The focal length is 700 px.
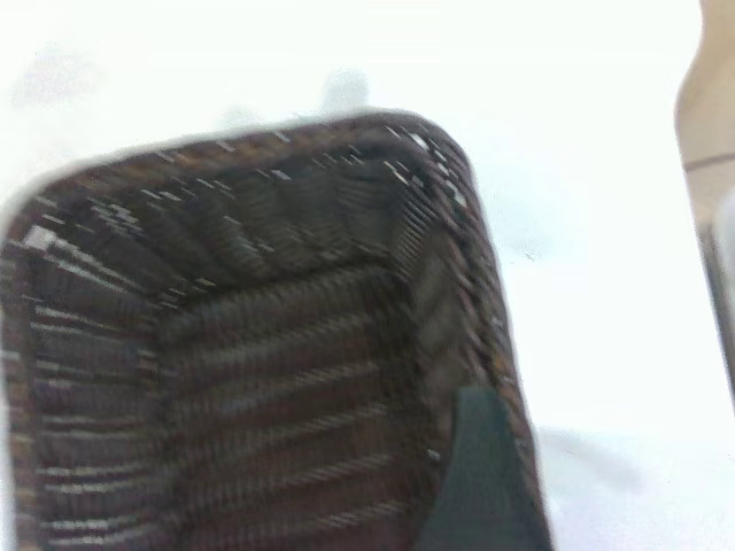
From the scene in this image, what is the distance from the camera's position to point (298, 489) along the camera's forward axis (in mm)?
357

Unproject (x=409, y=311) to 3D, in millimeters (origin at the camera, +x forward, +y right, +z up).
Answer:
(369, 18, -14)

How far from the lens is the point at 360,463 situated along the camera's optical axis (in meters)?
0.354

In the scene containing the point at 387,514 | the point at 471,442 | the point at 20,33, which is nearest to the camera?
the point at 471,442

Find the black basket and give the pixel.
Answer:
(264, 369)

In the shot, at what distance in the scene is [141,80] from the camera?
0.439 meters

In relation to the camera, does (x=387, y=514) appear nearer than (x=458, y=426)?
No

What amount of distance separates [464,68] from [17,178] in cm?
27.9

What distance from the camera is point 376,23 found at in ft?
1.376

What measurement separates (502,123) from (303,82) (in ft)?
0.395

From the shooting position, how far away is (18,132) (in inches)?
17.54

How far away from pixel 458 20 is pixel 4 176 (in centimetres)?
29.2

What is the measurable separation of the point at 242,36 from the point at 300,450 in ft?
0.829

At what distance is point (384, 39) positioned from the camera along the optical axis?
16.37 inches

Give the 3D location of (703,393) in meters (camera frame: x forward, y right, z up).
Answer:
(0.334, 0.154, -0.051)

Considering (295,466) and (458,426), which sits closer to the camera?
(458,426)

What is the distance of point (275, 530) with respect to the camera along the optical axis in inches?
13.91

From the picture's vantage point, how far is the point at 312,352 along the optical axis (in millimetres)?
373
